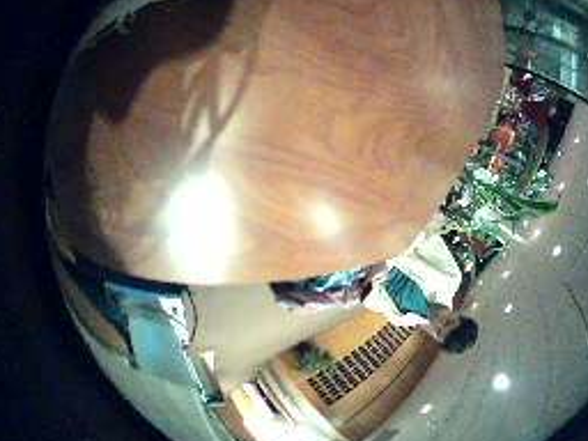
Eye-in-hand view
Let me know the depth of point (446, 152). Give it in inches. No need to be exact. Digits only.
7
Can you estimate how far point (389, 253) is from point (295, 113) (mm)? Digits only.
335
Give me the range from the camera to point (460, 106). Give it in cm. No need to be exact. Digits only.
13
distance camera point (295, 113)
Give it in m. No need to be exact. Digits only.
0.09
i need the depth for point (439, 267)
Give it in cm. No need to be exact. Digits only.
61
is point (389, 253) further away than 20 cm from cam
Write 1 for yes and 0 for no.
1
